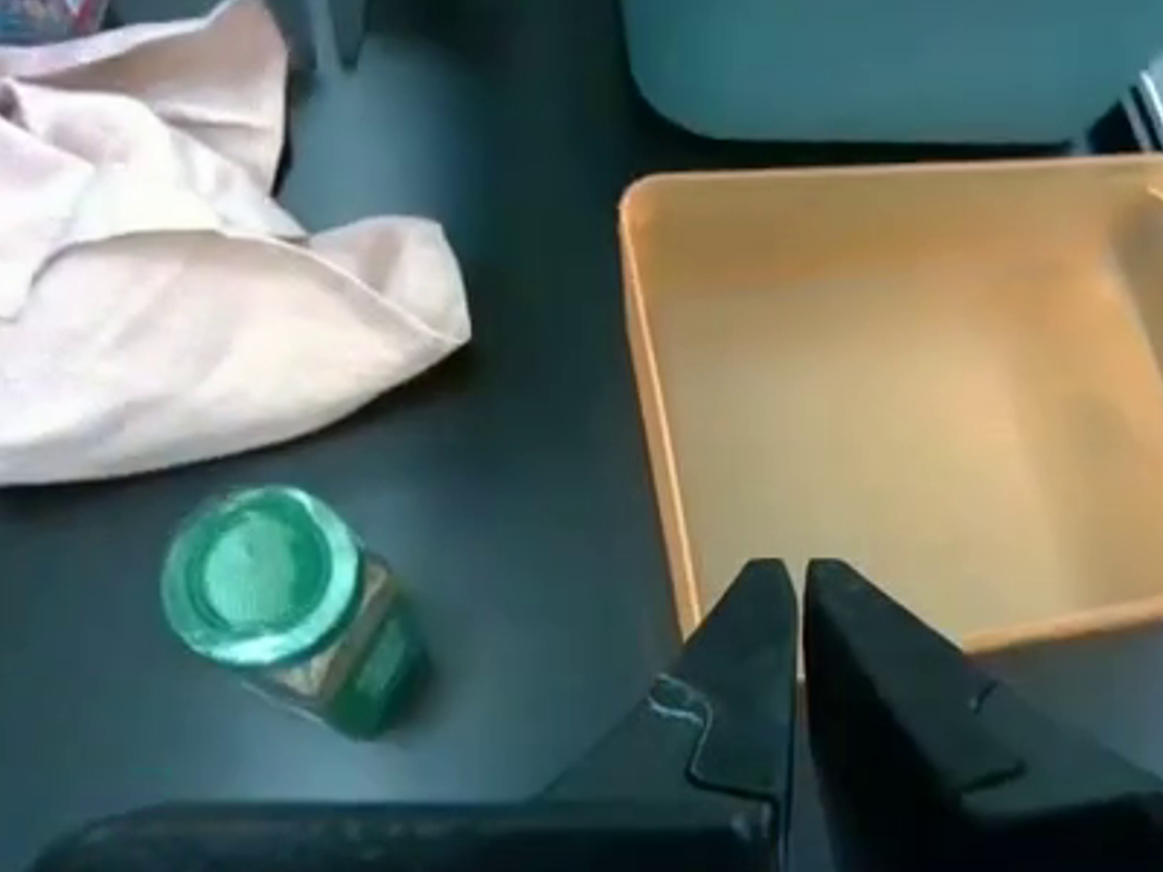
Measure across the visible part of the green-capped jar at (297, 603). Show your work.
True size ~ 4.2 cm
Edges: (253, 681), (342, 524)
Apparent size = sqrt((342 - 253)**2 + (681 - 524)**2) = 180 px
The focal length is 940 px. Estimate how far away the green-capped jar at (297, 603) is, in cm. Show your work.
Depth = focal length * true size / apparent size = 940 * 4.2 / 180 = 21.9 cm
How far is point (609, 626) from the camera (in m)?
0.343
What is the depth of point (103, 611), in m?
0.317
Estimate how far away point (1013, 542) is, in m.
0.382
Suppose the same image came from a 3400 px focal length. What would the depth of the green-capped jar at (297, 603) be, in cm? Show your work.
Depth = focal length * true size / apparent size = 3400 * 4.2 / 180 = 79.3 cm
